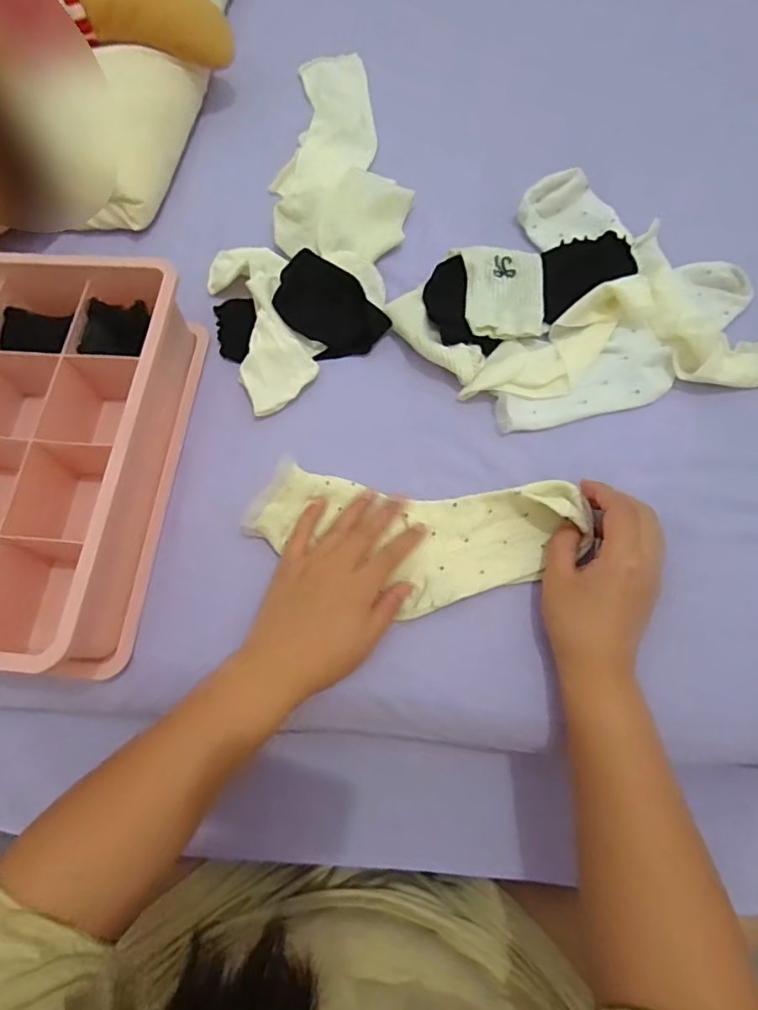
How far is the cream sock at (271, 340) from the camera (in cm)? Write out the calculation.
Endpoints: (223, 251), (284, 408)
True size ≈ 14.0 cm
Size in pixels = √((284 - 223)² + (408 - 251)²) = 168 px
Focal length ≈ 530 px
Depth = focal length × true size / size in pixels = 530 × 14.0 / 168 = 44.2 cm
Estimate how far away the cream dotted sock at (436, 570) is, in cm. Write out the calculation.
Endpoints: (244, 528), (595, 551)
True size ≈ 25.3 cm
Size in pixels = √((595 - 244)² + (551 - 528)²) = 352 px
Depth = focal length × true size / size in pixels = 530 × 25.3 / 352 = 38.1 cm
